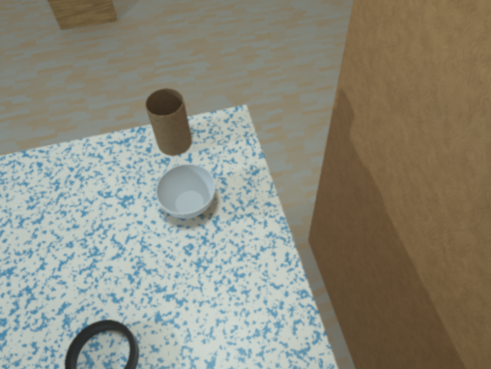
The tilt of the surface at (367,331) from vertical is 0°.
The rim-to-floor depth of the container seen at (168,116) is 0.10 metres.
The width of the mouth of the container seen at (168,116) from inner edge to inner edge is 0.06 metres.
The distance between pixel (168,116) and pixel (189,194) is 0.14 metres.
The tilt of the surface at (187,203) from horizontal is 0°.
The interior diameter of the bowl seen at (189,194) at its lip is 0.09 metres.
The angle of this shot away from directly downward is 32°.
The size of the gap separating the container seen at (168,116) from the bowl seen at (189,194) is 0.06 metres.
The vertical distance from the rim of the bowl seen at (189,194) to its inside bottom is 0.05 metres.
